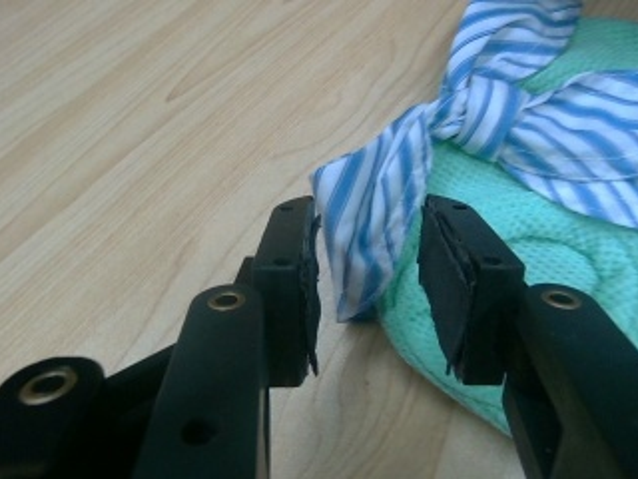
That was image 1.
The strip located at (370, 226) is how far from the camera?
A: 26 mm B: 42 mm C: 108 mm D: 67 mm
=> C
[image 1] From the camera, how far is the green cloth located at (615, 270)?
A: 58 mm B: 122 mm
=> B
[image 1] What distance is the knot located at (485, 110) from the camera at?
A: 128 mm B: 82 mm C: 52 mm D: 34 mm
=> A
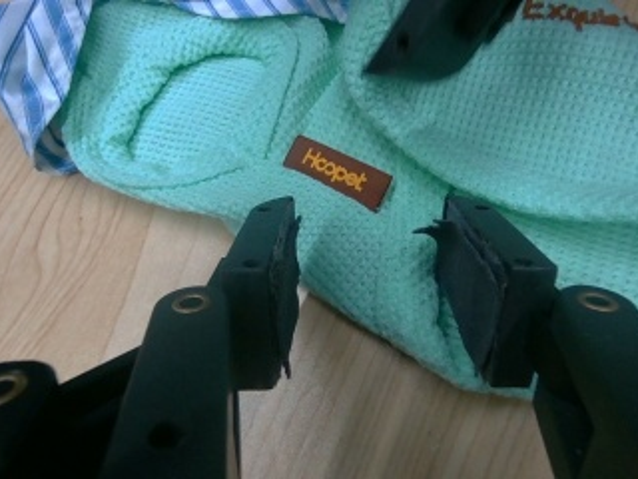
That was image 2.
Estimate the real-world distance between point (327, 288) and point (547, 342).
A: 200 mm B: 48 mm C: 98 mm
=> B
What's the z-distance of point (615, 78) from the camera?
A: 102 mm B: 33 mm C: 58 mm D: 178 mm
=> A
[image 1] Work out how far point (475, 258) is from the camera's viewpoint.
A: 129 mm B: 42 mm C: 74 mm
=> C
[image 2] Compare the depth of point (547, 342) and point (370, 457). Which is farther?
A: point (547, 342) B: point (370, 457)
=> B
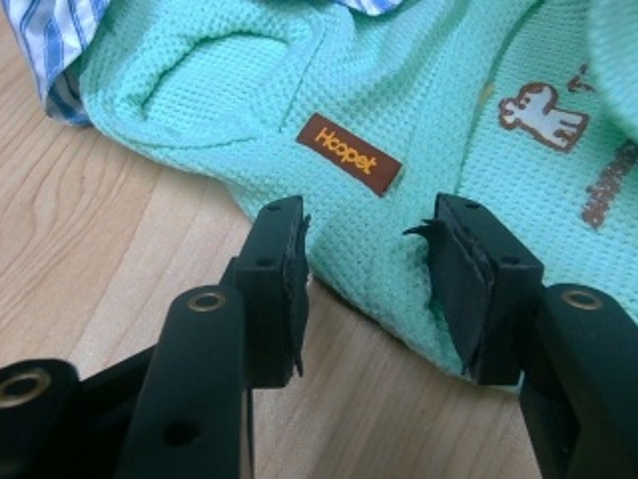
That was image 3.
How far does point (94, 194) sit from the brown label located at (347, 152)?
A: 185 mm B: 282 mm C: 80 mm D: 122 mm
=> C
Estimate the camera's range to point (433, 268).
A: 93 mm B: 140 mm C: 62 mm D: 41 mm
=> A
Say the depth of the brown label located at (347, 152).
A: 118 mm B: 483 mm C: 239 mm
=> A
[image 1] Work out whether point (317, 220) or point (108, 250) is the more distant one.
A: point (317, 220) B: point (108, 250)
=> B
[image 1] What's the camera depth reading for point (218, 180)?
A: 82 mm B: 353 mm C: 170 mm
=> C
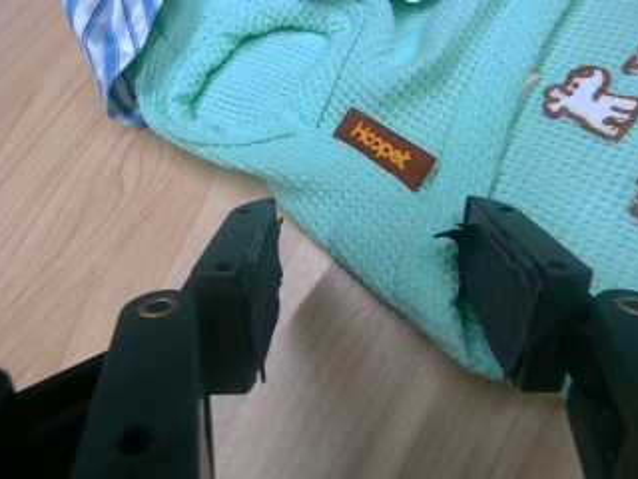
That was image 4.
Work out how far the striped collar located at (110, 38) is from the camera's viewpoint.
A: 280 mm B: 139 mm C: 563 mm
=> B
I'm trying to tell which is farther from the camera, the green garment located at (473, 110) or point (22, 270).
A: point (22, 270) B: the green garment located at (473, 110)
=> A
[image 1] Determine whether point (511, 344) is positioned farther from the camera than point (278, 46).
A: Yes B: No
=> B
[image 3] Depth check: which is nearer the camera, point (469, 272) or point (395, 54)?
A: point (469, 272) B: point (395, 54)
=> A
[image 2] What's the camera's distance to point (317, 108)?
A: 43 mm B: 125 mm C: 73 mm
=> B
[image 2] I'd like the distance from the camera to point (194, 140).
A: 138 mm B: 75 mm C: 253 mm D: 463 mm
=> A
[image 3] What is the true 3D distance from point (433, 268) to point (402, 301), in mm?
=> 10 mm
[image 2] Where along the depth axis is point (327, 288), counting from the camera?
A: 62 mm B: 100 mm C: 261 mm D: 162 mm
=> B
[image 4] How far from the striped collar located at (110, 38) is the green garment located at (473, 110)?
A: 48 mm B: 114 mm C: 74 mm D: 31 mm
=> B
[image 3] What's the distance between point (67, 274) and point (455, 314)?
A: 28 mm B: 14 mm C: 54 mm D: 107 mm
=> D
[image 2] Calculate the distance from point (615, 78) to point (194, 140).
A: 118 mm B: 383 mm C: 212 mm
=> A
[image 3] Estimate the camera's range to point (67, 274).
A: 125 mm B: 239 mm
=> A
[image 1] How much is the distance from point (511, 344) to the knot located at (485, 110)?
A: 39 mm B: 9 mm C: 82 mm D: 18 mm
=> C
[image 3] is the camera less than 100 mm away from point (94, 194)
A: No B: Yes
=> A
